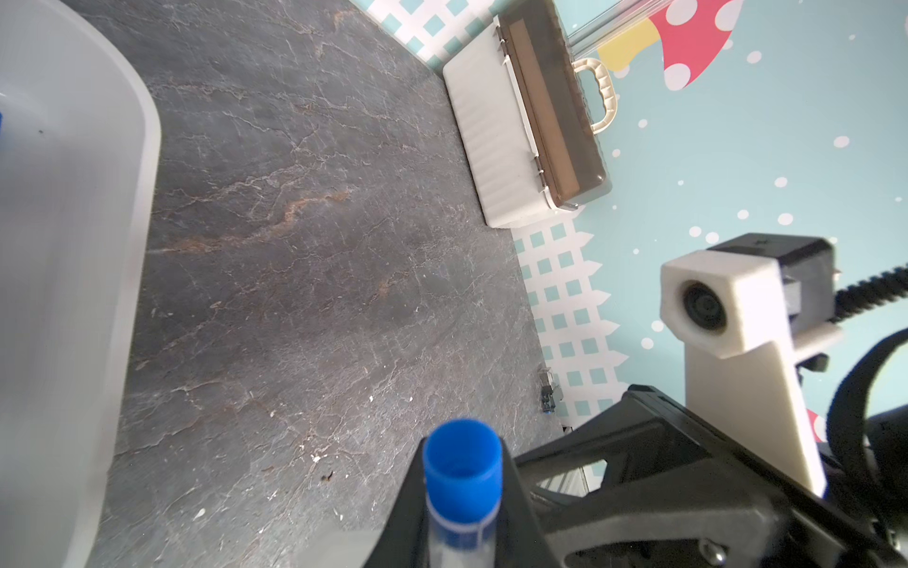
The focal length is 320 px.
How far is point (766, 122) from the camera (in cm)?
52.2
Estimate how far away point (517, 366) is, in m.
0.56
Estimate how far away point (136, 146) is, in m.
0.15
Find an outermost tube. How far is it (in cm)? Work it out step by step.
Position in the image: (461, 452)
Endpoints: (424, 471), (502, 471)
Size in pixels = 502 - 424 = 78 px
Actual size ≈ 1.6 cm
Depth = focal length · actual size / size in pixels = 320 · 1.6 / 78 = 6.6 cm
